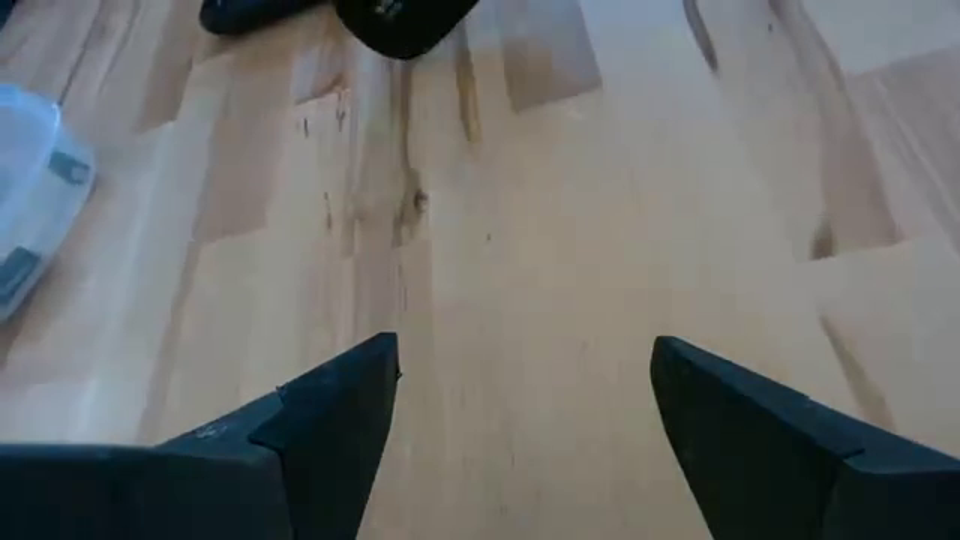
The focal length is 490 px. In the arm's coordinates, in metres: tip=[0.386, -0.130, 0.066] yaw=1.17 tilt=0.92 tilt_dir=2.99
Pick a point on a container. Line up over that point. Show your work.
Container: pixel (48, 170)
Going straight down, the gripper lands at: (574, 422)
Offset right in the picture ≈ -0.296 m
Offset up in the picture ≈ 0.165 m
Picture right, in the arm's axes = (cos(yaw), sin(yaw)) = (cos(1.17), sin(1.17)) = (0.390, 0.921)
Picture up, in the arm's axes = (-sin(yaw), cos(yaw)) = (-0.921, 0.390)
Move = offset right × picture right + offset up × picture up = -0.296 × (0.390, 0.921) + 0.165 × (-0.921, 0.390) = (-0.267, -0.208) m
New position = tip + move = (0.386, -0.130) + (-0.267, -0.208) = (0.119, -0.338) m
Distance to move = √((-0.267)² + (-0.208)²) = 0.338 m
Lined up before the move (within 0.02 m)? 0.338 ≥ 0.02, so no
